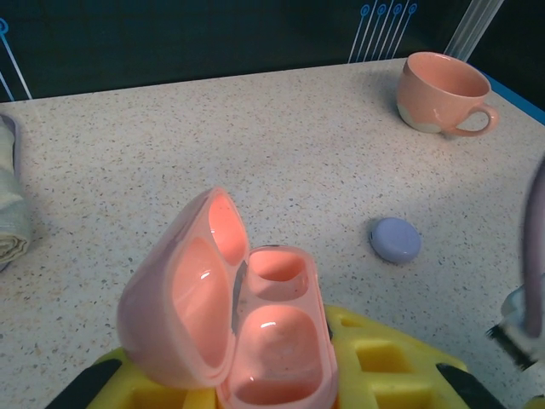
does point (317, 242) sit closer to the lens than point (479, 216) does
yes

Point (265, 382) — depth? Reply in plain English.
About 6.3 centimeters from the camera.

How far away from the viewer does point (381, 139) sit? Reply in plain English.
45.9 centimeters, roughly.

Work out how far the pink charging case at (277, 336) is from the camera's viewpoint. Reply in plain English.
Roughly 7.3 centimeters.

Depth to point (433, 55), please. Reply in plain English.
Maybe 48.0 centimeters.

